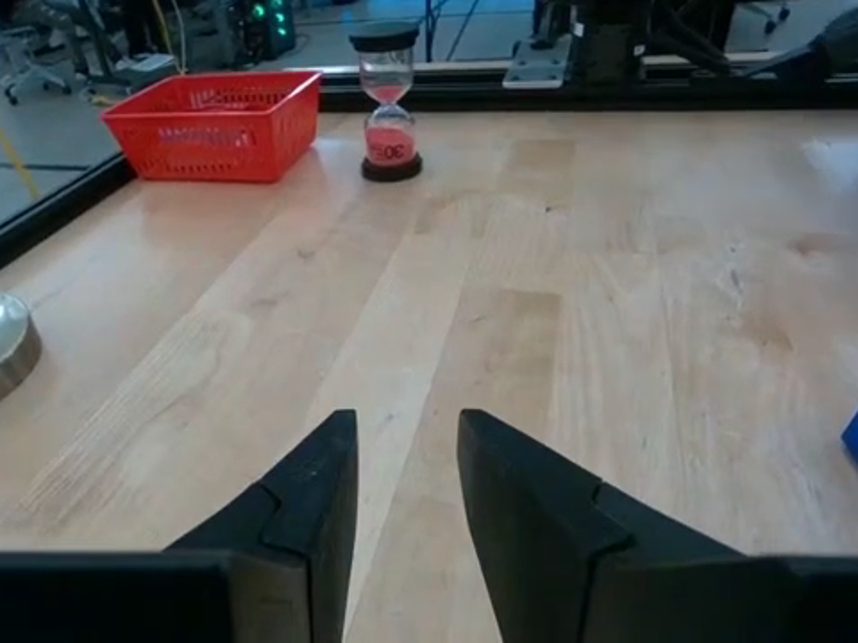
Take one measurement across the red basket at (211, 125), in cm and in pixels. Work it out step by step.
Physical size: about 16.2 cm
Opposite edges: (108, 126), (315, 126)
Apparent size = 315 - 108 = 207 px
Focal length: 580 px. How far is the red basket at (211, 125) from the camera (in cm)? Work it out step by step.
Distance from the camera = focal length * physical size / apparent size = 580 * 16.2 / 207 = 45.4 cm
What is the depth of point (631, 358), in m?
0.244
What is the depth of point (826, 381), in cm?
22.1
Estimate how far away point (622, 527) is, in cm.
6.3
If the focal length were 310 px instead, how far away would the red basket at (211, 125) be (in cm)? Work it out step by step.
Distance from the camera = focal length * physical size / apparent size = 310 * 16.2 / 207 = 24.3 cm
